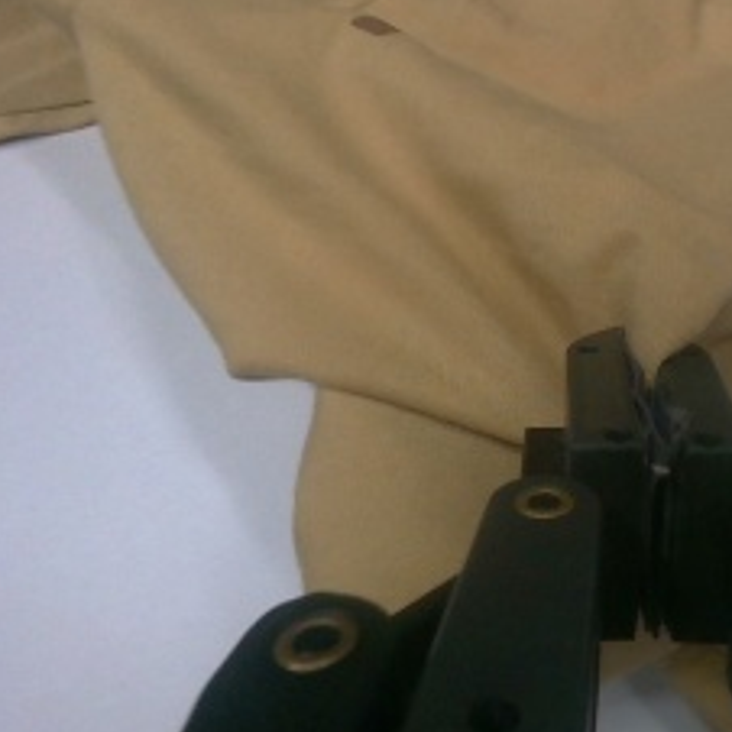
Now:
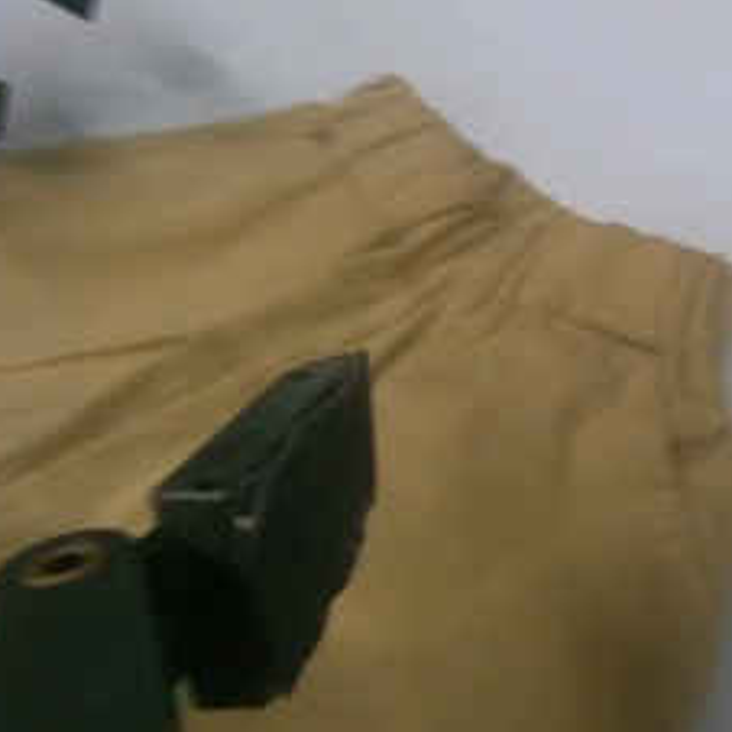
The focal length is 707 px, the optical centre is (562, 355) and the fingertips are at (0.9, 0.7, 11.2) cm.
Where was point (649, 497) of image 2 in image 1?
out of view
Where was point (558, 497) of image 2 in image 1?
[693, 44]
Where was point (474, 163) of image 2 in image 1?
out of view
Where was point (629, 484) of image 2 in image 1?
out of view
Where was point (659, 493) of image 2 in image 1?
out of view
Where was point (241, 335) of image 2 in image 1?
out of view
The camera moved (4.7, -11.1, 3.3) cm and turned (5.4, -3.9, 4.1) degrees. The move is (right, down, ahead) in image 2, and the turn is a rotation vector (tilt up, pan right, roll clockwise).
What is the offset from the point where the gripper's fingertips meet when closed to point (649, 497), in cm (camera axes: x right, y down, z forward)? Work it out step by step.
Same point in image 1: out of view, so can't triangulate
Estimated depth ≈ 17.6 cm
Right of the camera = (x − centre x) × depth ÷ focal length = (649 − 562) × 17.6 ÷ 707 = 2.2 cm
Down from the camera = (y − centre y) × depth ÷ focal length = (497 − 355) × 17.6 ÷ 707 = 3.5 cm
Offset = (right, down, depth) − fingertips = (2.2, 3.5, 17.6) − (0.9, 0.7, 11.2) = (1.3, 2.8, 6.4) cm
Between the fingers? no
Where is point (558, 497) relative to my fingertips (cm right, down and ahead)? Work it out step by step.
Same point in image 1: (693, 44)
Lens distortion: small
With the camera's turn undone = (693, 44) rotated by (-5.4, 3.9, -4.1) degrees = (718, 107)
Shift in y = 107 − 497 = -390 px
Pixels from centre = 107 − 355 = -248 px
Depth = (focal length × move down − pixels from centre × move ahead) ÷ shift = (707 × (-11.1) − (-248) × 3.3) ÷ (-390) = (-7847.7 − (-818.4)) ÷ (-390) = -7029.3 ÷ (-390) = 18.0 cm
Right of the camera = (x − centre x) × depth ÷ focal length = (558 − 562) × 18.0 ÷ 707 = -0.1 cm
Down from the camera = (y − centre y) × depth ÷ focal length = (497 − 355) × 18.0 ÷ 707 = 3.6 cm
Offset = (right, down, depth) − fingertips = (-0.1, 3.6, 18.0) − (0.9, 0.7, 11.2) = (-1.0, 2.9, 6.8) cm
Between the fingers? no
